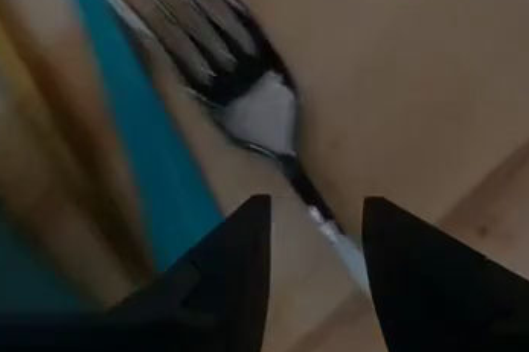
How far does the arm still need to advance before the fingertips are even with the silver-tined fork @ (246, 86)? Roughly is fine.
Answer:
Around 1 centimetre.
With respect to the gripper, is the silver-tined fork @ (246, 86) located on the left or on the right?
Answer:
Left.
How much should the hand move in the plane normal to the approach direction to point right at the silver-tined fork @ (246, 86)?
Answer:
The gripper should go 0.7 inches to the left and 1.1 inches up.
